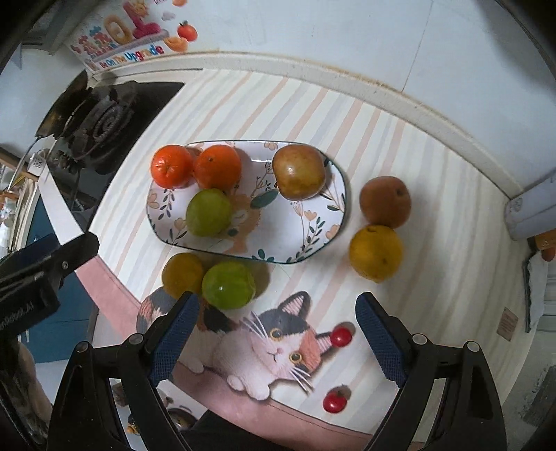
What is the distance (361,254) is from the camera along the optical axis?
0.20 m

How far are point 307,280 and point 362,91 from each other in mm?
313

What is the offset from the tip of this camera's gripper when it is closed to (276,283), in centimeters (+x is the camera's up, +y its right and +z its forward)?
(-2.1, -0.2, 12.7)

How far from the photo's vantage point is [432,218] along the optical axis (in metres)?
0.24

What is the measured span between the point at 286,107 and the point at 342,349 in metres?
0.37

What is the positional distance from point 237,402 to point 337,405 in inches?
5.31

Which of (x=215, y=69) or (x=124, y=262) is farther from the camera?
(x=215, y=69)

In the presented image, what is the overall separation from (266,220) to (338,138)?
0.540 ft

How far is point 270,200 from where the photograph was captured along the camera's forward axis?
0.888ft

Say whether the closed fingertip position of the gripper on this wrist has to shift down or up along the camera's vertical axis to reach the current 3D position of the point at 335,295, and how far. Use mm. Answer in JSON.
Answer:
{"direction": "down", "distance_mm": 35}

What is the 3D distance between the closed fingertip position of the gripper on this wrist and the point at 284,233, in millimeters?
135

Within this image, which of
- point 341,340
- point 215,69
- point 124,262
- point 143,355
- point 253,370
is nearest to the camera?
point 143,355

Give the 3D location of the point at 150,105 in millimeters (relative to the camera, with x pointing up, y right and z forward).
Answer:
(300, -291, 365)

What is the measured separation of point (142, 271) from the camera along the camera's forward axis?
0.28 meters

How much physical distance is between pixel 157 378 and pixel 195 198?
0.20 m

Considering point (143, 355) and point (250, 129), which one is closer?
point (143, 355)

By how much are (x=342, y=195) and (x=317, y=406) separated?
27.5 centimetres

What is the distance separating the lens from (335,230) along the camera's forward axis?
0.760 ft

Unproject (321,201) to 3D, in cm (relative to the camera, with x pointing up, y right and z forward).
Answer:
(4.3, 5.5, 25.9)

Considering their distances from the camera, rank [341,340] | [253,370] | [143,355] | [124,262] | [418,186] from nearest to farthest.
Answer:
[143,355] → [341,340] → [253,370] → [418,186] → [124,262]

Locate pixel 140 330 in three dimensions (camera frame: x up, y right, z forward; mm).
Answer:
(-149, -215, 266)

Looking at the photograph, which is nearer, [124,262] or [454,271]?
[454,271]

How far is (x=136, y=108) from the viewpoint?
14.63 inches

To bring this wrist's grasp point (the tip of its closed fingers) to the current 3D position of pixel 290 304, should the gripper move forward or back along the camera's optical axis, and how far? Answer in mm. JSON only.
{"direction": "forward", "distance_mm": 120}

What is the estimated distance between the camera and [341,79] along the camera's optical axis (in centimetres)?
27.5

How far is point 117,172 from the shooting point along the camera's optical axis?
33.7cm

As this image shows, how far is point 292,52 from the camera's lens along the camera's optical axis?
27.1 cm
